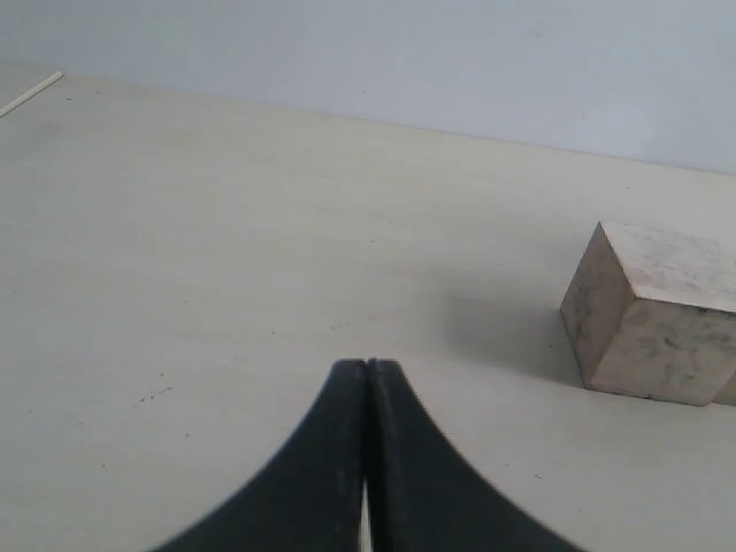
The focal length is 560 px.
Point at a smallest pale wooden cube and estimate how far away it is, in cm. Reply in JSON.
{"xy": [648, 309], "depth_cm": 30.6}
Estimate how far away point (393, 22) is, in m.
0.607
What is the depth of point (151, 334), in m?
0.352
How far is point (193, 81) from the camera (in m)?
0.668
